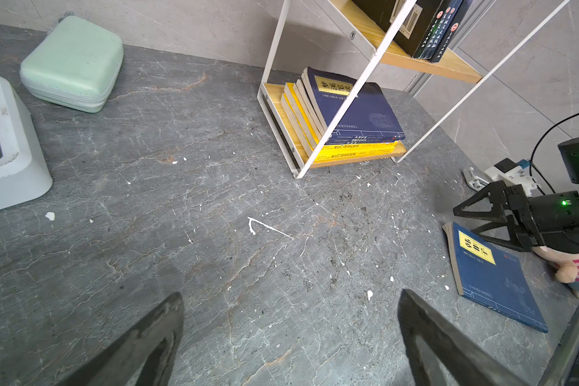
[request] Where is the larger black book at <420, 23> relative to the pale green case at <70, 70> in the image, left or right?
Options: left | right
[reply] right
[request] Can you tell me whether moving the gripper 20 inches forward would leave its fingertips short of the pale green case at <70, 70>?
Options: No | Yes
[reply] No
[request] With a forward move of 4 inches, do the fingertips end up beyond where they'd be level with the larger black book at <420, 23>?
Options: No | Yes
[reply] No
